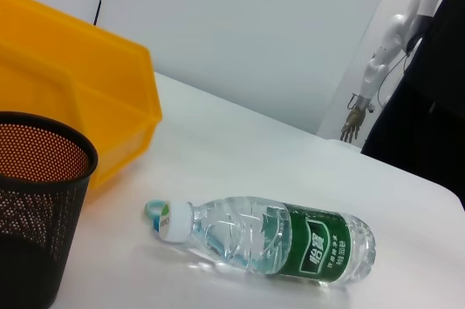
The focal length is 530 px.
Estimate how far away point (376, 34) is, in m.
2.37
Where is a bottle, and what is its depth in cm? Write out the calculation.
Location: (254, 234)
Edges: (159, 216), (374, 257)
Size in pixels = sqrt((374 - 159)^2 + (257 - 216)^2) = 219 px
Physical size ≈ 18.0 cm
Distance = focal length * physical size / size in pixels = 530 * 18.0 / 219 = 43.6 cm
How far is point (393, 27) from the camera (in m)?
2.20
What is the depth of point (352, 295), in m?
0.46
